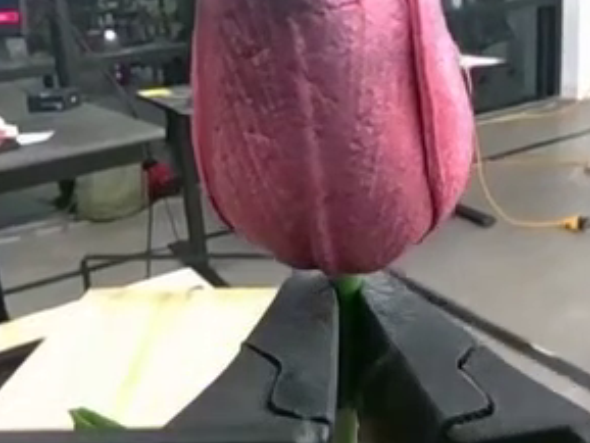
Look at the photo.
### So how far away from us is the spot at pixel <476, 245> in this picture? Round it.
Looks like 123 inches.

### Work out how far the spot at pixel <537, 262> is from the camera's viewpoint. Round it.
Roughly 113 inches from the viewpoint.

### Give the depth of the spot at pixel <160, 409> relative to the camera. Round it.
Looks like 17 inches.

